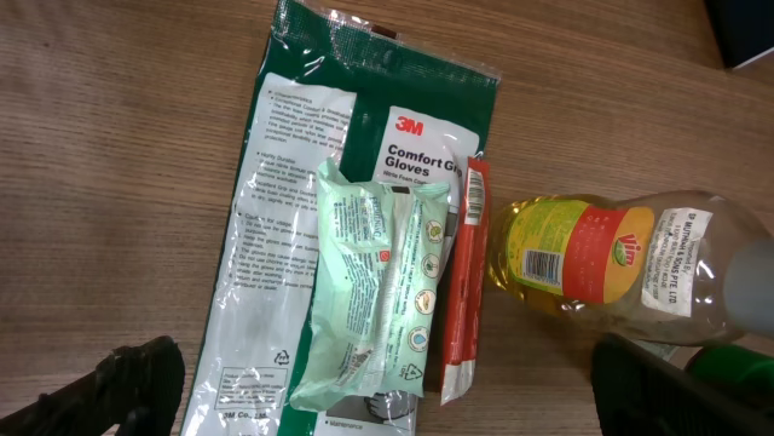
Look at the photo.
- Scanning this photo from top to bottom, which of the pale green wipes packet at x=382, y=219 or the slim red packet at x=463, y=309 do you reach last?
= the slim red packet
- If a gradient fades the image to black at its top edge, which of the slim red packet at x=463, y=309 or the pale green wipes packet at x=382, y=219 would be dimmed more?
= the pale green wipes packet
